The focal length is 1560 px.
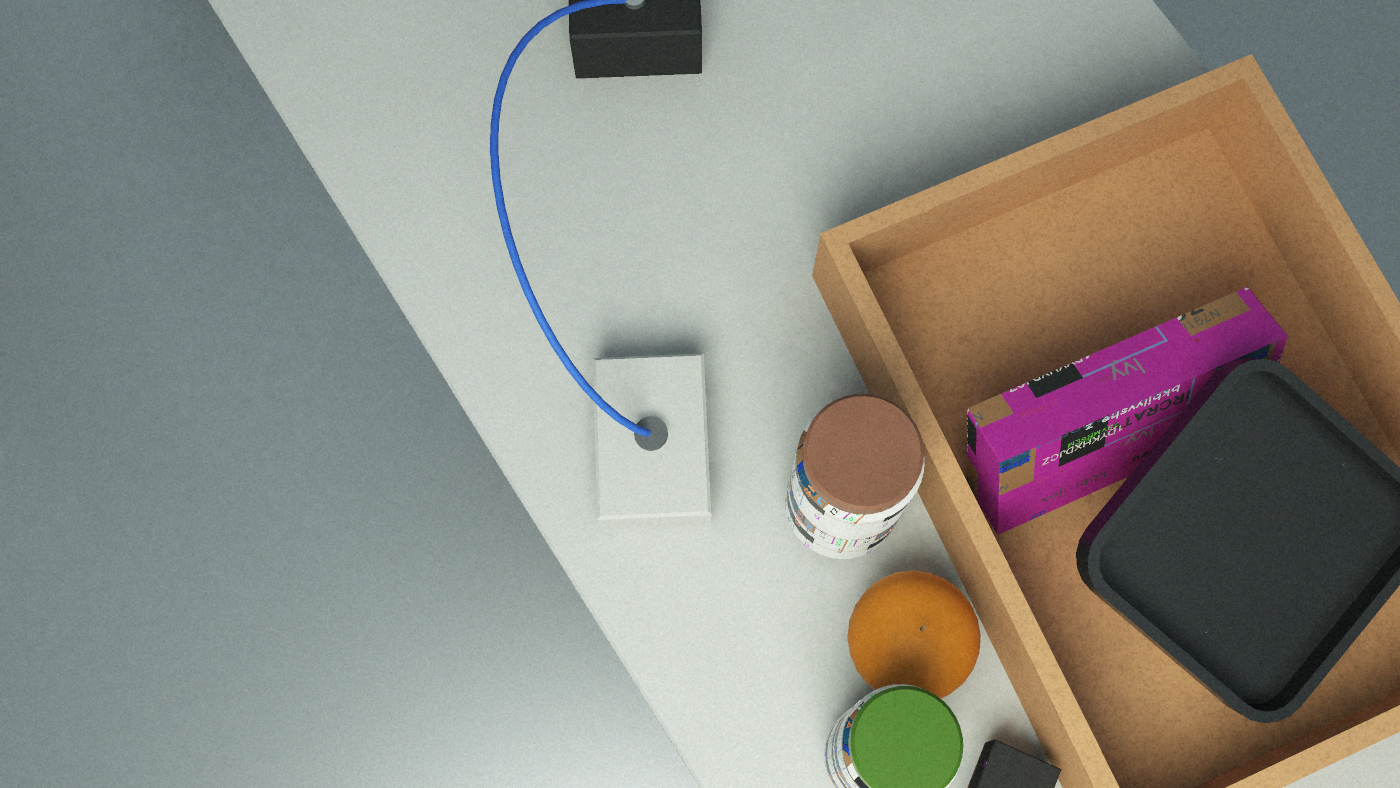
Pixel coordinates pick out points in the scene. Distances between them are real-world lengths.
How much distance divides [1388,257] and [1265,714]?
3.625ft

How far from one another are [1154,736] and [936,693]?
147 millimetres

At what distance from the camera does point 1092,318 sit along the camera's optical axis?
1010mm

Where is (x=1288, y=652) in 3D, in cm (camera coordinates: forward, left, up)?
(89.7, -33.9, -14.9)

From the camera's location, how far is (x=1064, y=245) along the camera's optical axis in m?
1.024

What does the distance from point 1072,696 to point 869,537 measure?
14.3 centimetres

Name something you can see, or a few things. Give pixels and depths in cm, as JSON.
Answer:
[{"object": "jar", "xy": [895, 741], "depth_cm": 79.4}]

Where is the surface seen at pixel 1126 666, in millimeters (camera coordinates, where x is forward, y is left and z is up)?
(950, -260, -166)

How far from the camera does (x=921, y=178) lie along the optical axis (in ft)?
3.413

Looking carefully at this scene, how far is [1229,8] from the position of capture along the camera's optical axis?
74.92 inches

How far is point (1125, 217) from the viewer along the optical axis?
1030mm

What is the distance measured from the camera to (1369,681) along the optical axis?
3.108ft

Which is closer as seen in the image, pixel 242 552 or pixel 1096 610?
pixel 1096 610

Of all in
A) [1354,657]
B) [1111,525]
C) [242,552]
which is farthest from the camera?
[242,552]

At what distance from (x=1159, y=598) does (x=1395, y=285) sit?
1.095m

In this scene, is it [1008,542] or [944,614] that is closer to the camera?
[944,614]

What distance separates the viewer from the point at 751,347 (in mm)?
1008

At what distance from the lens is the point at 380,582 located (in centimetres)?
171.1
